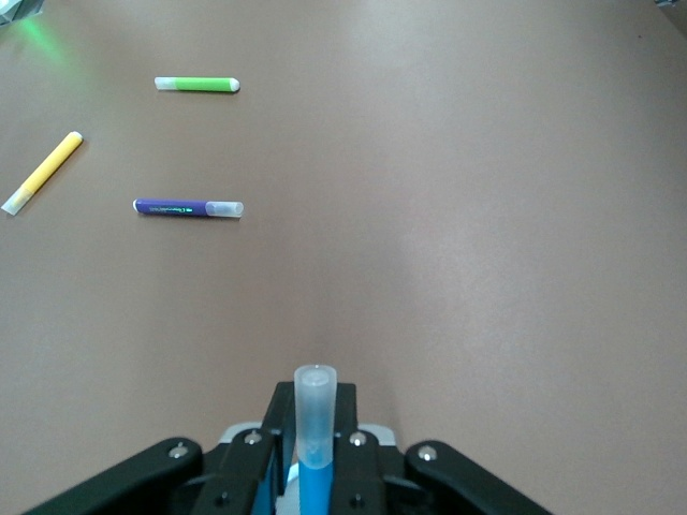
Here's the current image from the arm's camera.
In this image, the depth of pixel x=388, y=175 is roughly 389 mm.
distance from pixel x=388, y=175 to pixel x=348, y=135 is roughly 72 mm
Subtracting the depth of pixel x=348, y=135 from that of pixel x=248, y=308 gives -68 mm.
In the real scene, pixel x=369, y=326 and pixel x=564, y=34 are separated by 359 mm, point to point.
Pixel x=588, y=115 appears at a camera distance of 364 mm.
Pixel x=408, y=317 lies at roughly 319 mm from the camera.
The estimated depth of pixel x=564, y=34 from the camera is 418 mm.
